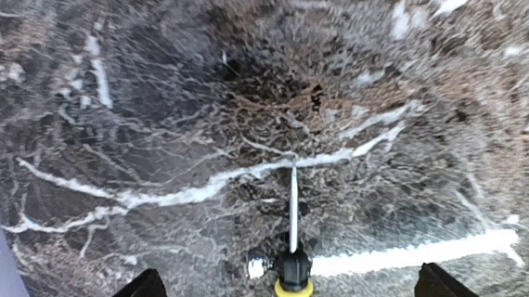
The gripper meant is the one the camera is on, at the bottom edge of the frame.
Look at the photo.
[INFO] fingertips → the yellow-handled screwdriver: 2 inches
